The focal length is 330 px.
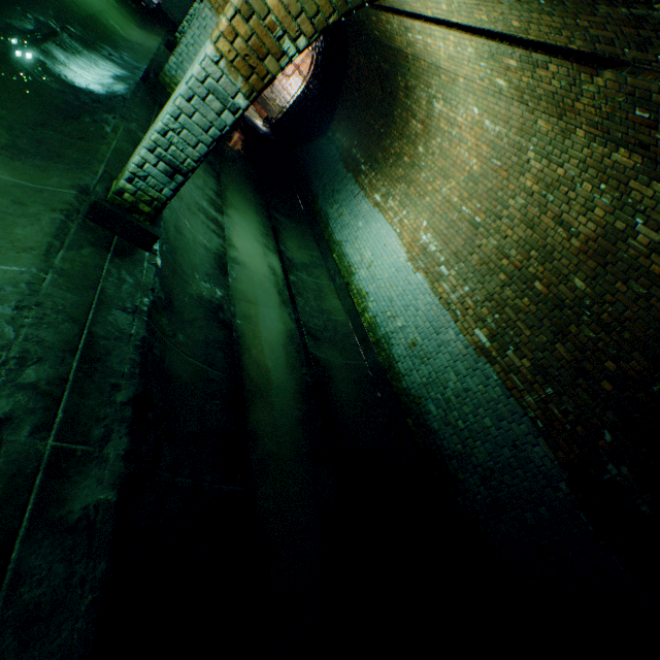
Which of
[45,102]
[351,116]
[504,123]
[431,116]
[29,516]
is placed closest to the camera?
[29,516]

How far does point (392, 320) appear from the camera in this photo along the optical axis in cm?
679

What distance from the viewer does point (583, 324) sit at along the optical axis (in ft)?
14.4

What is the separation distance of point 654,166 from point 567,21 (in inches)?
63.7

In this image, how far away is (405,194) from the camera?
793 cm

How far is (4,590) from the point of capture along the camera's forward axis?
1421 mm

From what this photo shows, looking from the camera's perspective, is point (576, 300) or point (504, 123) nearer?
point (576, 300)

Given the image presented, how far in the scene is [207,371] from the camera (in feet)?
11.8

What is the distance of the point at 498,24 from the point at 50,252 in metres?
5.30

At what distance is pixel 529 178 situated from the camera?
16.4 feet

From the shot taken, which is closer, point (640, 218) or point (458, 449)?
point (640, 218)

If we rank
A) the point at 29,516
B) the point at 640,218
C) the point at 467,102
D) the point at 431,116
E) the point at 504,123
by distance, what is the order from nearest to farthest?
1. the point at 29,516
2. the point at 640,218
3. the point at 504,123
4. the point at 467,102
5. the point at 431,116

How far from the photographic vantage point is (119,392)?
2336 millimetres

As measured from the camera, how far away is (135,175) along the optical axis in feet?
9.96

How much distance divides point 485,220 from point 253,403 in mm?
5062

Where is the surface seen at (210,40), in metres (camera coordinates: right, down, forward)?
(-0.94, -2.28, 2.60)

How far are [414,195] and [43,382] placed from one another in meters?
7.61

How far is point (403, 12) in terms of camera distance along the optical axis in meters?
5.93

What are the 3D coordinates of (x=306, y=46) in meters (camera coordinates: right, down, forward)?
(-0.18, -2.25, 2.62)

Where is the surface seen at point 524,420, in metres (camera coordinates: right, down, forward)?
(2.70, 1.26, 4.59)

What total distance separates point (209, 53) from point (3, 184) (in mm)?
2165

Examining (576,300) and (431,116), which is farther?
(431,116)

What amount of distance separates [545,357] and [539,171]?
8.80ft
